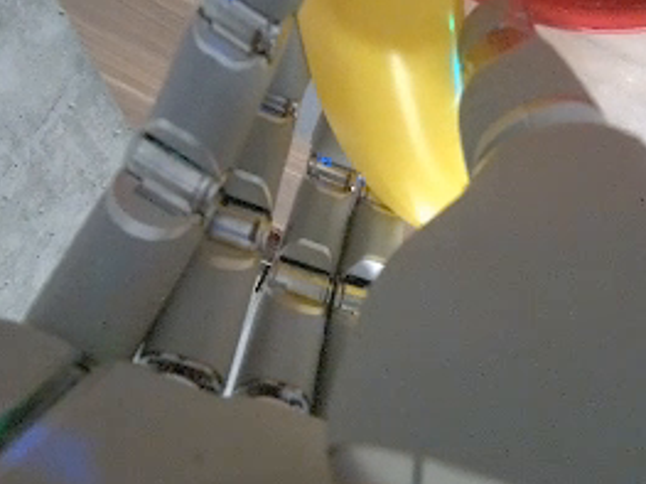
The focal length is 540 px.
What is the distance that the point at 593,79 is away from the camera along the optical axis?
0.258m

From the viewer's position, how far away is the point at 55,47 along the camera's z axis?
1.627ft

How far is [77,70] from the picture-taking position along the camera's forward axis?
0.531 m

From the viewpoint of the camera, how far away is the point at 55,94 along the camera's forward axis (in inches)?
20.48

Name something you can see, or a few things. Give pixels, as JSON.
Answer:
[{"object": "banana", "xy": [394, 52]}]

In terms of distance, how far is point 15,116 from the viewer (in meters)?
0.489

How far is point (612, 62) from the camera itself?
0.245 m
